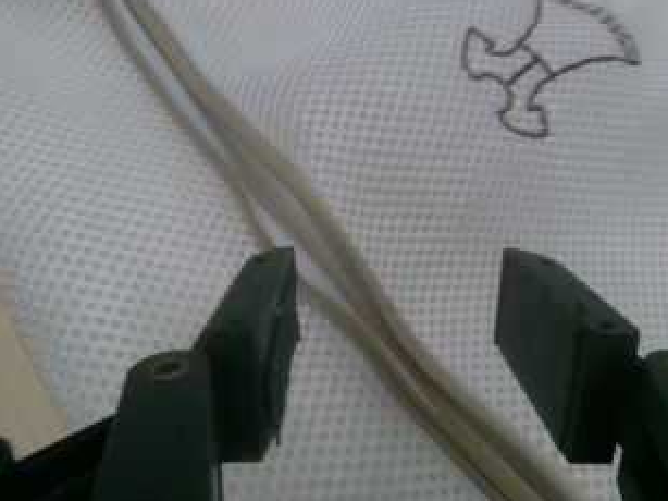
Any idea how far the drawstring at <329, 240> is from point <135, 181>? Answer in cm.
6.6 centimeters

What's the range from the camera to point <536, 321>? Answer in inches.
3.3 inches

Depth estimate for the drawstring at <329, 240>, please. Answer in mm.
150 millimeters

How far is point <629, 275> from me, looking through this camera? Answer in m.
0.162 meters

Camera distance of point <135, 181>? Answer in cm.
15.5 centimeters

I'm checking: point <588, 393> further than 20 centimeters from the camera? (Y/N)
N

